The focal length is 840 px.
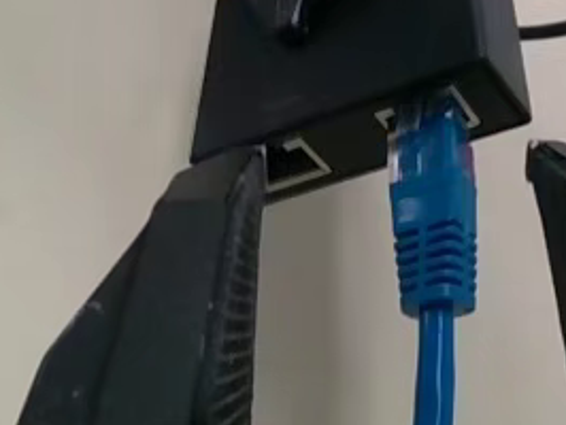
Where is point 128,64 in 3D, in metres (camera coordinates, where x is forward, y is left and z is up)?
(0.287, 0.053, 0.051)

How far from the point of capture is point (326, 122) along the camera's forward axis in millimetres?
137

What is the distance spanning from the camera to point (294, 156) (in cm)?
14.5

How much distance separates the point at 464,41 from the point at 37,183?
156 millimetres

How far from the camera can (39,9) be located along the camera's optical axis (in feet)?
0.940

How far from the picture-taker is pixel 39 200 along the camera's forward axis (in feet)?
0.799

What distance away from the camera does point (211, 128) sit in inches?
5.83

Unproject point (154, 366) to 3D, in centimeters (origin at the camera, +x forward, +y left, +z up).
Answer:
(6.5, 1.0, -1.1)

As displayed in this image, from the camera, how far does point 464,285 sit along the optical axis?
0.400 feet

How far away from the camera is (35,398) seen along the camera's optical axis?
0.218ft

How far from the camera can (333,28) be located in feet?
0.470

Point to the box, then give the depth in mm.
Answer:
(371, 43), 138 mm
